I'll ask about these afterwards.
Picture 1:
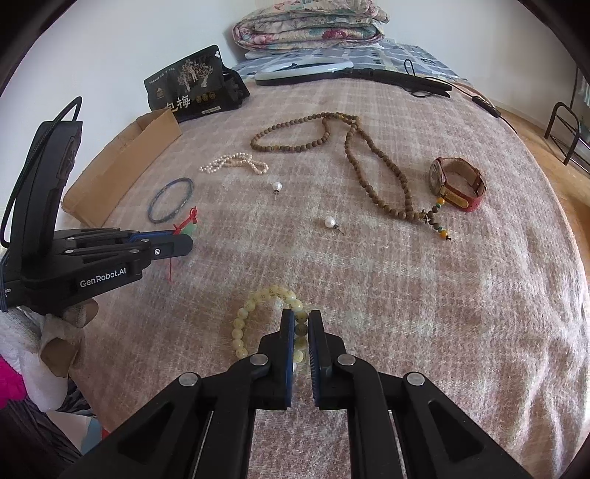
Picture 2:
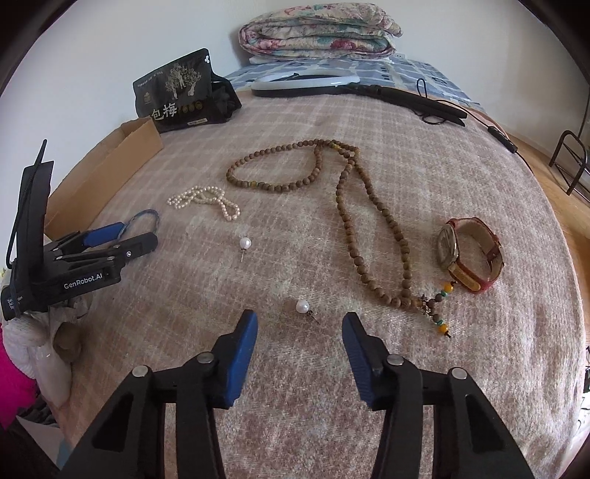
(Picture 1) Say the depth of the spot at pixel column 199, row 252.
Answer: 19 cm.
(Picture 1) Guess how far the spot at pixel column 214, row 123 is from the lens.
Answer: 34 cm.
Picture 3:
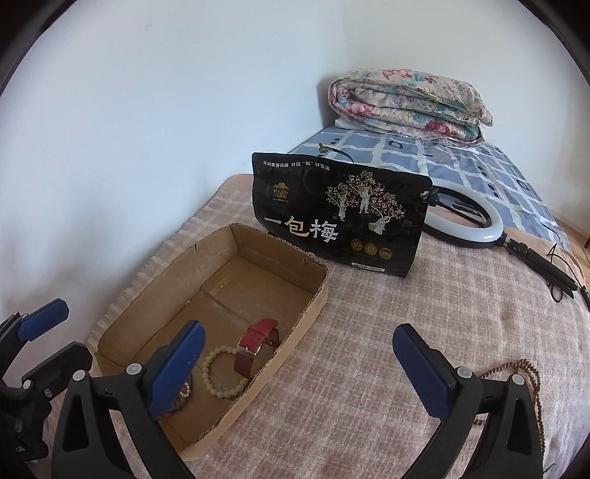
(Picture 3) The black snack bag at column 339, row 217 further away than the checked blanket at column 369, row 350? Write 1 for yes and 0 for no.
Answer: 1
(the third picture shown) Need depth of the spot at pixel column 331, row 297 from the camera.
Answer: 28 cm.
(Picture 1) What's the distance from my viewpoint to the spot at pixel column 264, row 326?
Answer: 14 cm.
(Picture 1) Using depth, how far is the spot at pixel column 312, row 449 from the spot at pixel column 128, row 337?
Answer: 18 cm.
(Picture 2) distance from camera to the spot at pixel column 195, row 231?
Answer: 19 cm.
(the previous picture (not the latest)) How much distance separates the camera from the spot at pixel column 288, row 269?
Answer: 15 cm.
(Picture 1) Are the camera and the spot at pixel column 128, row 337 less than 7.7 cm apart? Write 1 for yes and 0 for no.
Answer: 0
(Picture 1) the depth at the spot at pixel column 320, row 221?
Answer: 18 cm.
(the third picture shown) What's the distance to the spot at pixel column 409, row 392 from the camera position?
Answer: 18 cm.
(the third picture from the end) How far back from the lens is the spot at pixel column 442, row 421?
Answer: 4 cm.
